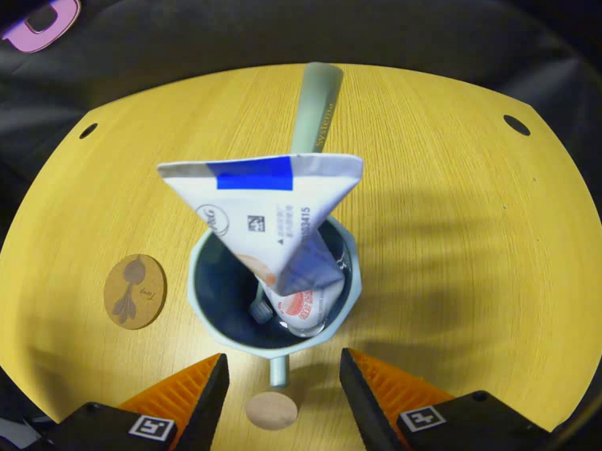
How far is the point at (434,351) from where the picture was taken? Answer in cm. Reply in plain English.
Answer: Seen from the camera, the point at (434,351) lies at a depth of 14.7 cm.
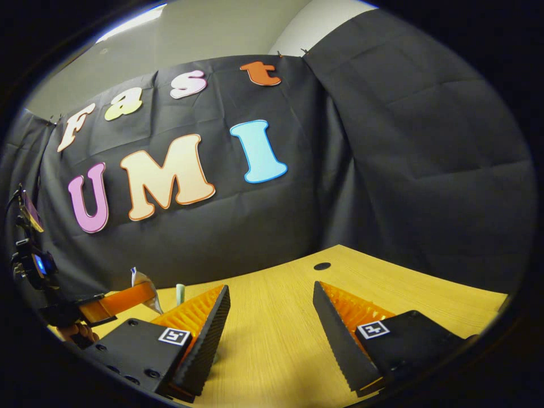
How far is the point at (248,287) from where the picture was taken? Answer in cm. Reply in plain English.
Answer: Seen from the camera, the point at (248,287) lies at a depth of 56.5 cm.
